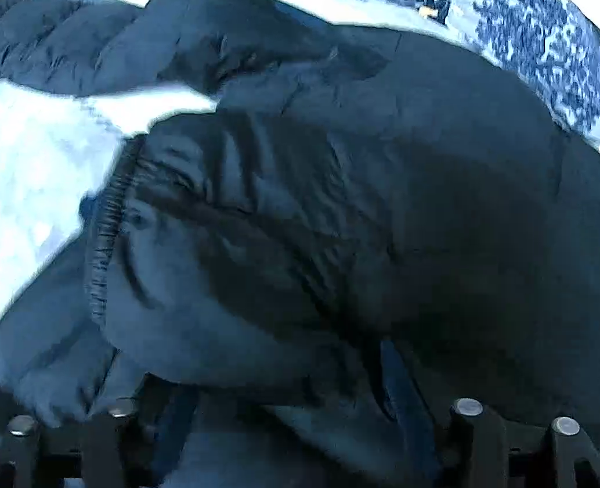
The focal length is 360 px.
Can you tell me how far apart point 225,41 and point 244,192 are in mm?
195

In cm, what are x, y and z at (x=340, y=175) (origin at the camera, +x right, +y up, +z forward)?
(2.1, 3.6, 18.6)

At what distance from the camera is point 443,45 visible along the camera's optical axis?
0.368 meters

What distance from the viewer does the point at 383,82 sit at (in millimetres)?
300

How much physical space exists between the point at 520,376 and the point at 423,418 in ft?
0.450

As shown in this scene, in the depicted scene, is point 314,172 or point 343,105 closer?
point 314,172

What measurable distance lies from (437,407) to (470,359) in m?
0.108

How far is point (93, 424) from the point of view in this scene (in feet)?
0.195

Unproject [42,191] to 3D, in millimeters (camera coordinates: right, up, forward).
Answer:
(-187, 39, 210)

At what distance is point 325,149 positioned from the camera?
19.3cm

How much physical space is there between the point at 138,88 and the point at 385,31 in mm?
296

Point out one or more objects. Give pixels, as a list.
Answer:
- elastic cuff (107,225)

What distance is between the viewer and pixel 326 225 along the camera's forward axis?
0.166 metres

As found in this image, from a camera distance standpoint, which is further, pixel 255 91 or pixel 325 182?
pixel 255 91

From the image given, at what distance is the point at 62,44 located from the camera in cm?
27.4

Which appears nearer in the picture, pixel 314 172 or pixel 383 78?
pixel 314 172

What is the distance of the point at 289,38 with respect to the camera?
0.297 metres

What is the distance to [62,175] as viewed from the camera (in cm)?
22.1
